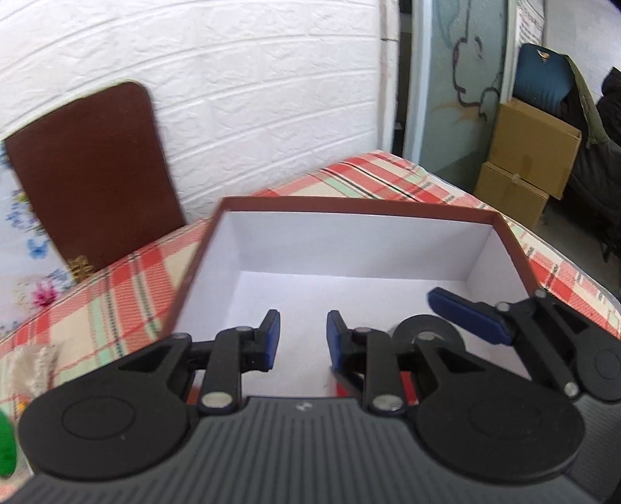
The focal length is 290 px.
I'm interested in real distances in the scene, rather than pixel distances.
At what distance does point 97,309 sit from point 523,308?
1.407ft

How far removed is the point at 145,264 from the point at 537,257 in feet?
1.86

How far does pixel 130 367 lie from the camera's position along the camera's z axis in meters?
0.07

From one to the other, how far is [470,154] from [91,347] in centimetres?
136.0

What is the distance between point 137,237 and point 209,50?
29.7 cm

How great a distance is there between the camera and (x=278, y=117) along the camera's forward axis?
47.0 cm

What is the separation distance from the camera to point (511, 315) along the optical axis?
124 mm

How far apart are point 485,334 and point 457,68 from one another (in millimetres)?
916

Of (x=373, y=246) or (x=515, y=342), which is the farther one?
(x=373, y=246)

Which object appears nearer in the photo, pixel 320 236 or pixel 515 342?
pixel 515 342

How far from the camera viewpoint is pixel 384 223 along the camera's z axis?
27.7 centimetres

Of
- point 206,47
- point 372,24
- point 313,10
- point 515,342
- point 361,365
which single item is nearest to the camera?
point 361,365

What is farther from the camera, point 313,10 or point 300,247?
point 313,10

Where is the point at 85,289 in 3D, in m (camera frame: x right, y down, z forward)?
(-0.310, 0.056, 0.326)

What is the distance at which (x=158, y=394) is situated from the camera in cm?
5.9

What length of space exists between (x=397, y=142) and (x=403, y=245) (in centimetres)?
53.9

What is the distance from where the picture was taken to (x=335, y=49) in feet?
1.48

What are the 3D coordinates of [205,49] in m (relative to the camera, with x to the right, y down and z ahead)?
(-0.139, -0.286, 0.324)

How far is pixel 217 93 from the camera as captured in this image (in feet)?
1.24

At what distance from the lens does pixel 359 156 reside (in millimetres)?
565

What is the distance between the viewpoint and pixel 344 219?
277 mm

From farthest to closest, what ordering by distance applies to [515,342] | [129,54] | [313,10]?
[313,10]
[129,54]
[515,342]

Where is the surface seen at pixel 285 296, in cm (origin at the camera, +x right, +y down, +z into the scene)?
(-1.9, 5.2, 32.0)
